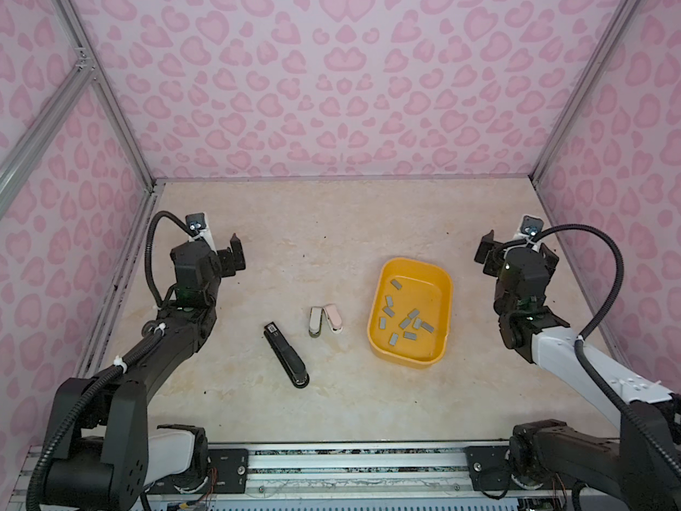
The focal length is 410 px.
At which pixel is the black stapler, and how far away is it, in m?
(292, 362), 0.848 m
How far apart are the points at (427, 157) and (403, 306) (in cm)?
48.5
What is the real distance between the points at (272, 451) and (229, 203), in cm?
65.8
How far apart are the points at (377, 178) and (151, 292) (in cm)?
76.0
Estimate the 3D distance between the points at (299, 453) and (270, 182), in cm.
73.3
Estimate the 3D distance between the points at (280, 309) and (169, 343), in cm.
42.6
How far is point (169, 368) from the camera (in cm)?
55.6
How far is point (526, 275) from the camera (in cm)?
63.5
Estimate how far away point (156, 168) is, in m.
1.244
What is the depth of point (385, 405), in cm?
82.6
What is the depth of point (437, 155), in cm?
121.8
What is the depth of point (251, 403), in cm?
83.4
